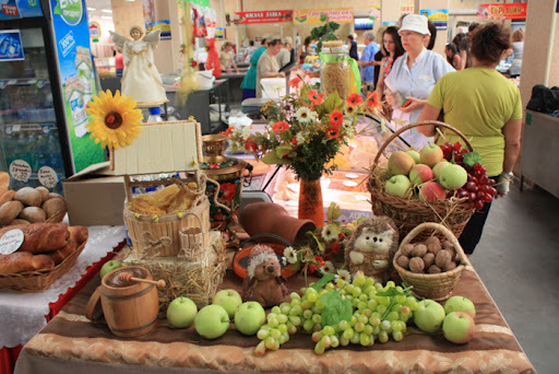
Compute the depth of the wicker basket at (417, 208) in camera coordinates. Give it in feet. 5 ft.
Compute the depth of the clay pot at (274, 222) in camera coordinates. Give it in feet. 6 ft.
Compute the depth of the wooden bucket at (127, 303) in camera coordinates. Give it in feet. 5 ft.
